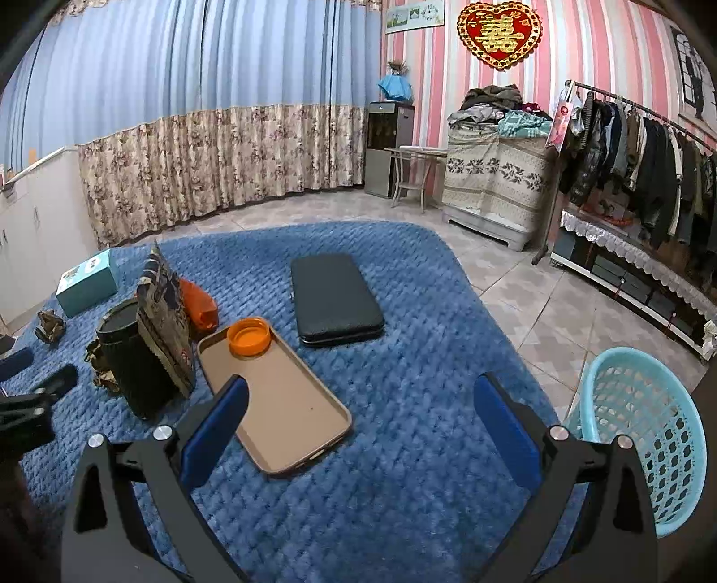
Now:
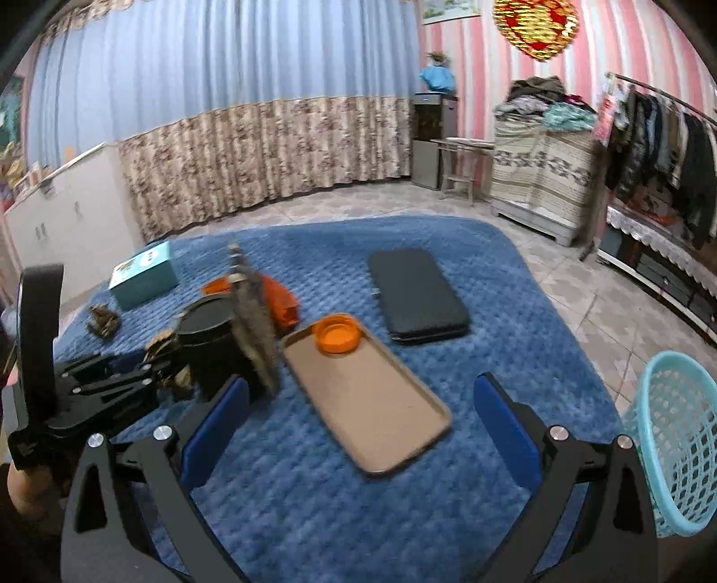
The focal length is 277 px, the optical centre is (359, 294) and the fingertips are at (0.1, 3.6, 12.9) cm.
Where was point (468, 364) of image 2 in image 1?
[379, 366]
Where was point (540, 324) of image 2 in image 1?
[463, 325]
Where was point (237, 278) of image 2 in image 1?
[145, 280]
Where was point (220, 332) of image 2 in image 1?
[131, 332]
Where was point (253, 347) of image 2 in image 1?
[160, 347]
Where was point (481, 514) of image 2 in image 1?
[387, 521]
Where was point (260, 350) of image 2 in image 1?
[167, 349]
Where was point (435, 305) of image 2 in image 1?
[349, 307]
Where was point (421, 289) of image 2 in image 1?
[336, 292]
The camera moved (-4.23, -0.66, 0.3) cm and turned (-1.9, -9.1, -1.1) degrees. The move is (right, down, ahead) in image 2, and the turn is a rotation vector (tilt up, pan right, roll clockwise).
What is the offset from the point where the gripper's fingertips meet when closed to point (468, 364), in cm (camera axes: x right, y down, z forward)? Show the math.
Same point in image 1: (379, 366)
Lens distortion: too large to triangulate
Depth by eye ≈ 21.8 cm
Right of the camera ≈ 9.3 cm
Down from the camera ≈ 6.0 cm
From the fingertips = (right, down, depth) − fingertips = (9.3, 6.0, 21.8) − (0.1, 3.6, 12.9) = (9.2, 2.4, 8.9) cm
Would closing now pinch that exact spot? no
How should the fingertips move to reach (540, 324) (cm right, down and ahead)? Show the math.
Same point in image 1: (463, 325)
Lens distortion: too large to triangulate
Depth by eye ≈ 24.4 cm
Right of the camera ≈ 18.9 cm
Down from the camera ≈ 3.2 cm
From the fingertips = (right, down, depth) − fingertips = (18.9, 3.2, 24.4) − (0.1, 3.6, 12.9) = (18.8, -0.4, 11.5) cm
Would closing now pinch that exact spot? no
